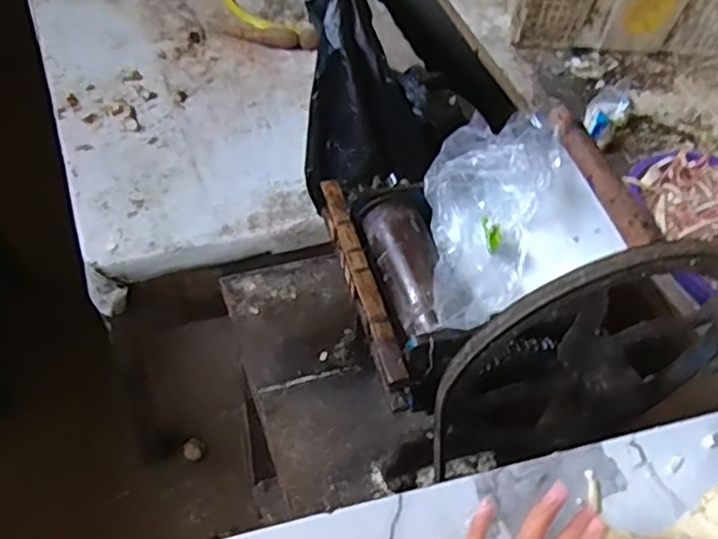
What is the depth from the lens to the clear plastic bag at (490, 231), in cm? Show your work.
Edge pixels: (516, 116), (453, 329)
True size across the line of sight: about 18.8 cm
Size in pixels = sqrt((516 - 453)^2 + (329 - 116)^2) = 222 px
Focal length: about 670 px
Depth = focal length * true size / size in pixels = 670 * 18.8 / 222 = 56.7 cm
